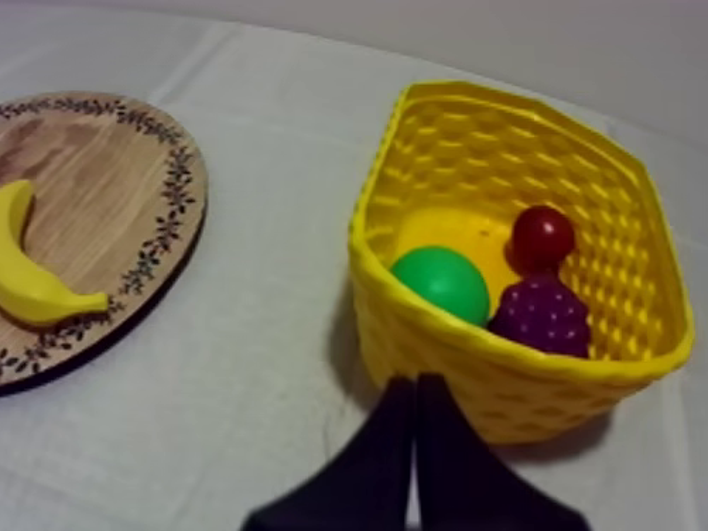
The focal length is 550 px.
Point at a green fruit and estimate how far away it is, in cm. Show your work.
Pixel: (441, 283)
Edge pixels: (405, 254), (490, 305)
Span in the image = √((490 - 405)² + (305 - 254)²) = 99 px
Actual span ≈ 5.3 cm
Depth = focal length · actual span / span in the image = 550 · 5.3 / 99 = 29.4 cm
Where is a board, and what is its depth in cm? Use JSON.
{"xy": [102, 170], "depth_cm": 35.4}
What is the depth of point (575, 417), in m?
0.258
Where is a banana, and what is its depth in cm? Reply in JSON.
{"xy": [19, 261], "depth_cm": 24.4}
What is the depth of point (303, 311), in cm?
32.3
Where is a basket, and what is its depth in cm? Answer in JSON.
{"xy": [512, 383], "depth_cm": 23.0}
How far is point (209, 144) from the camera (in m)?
0.405
